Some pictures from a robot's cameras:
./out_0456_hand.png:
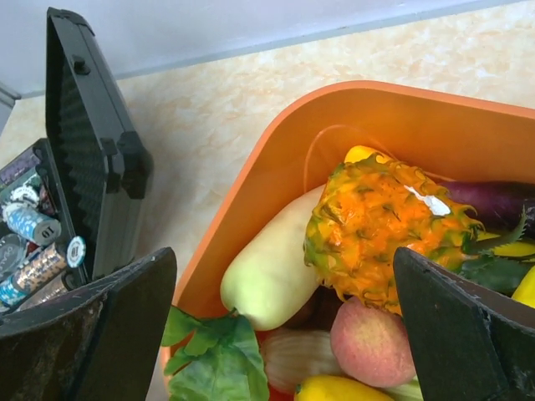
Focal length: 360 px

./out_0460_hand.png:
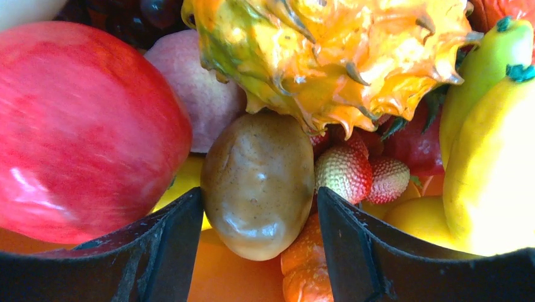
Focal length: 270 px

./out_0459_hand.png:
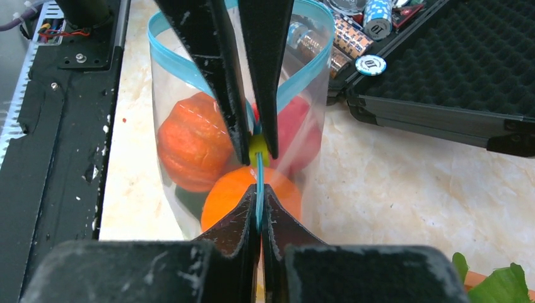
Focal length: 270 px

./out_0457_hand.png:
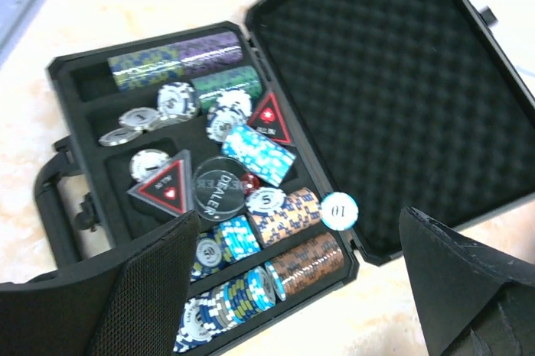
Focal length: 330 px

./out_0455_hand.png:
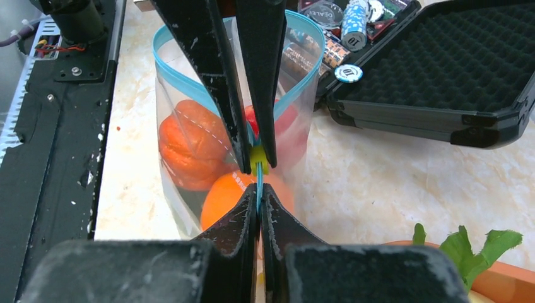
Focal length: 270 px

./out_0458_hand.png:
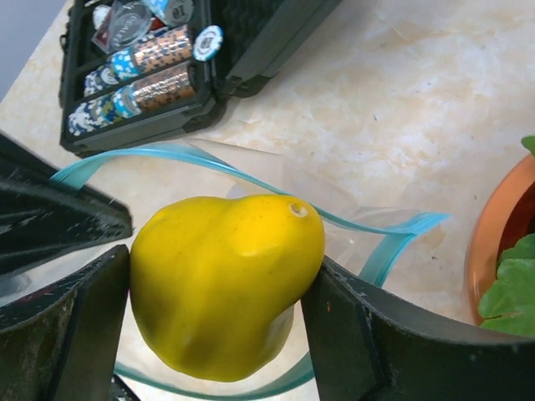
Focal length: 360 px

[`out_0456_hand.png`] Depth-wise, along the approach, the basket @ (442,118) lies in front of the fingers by 5.5 inches.
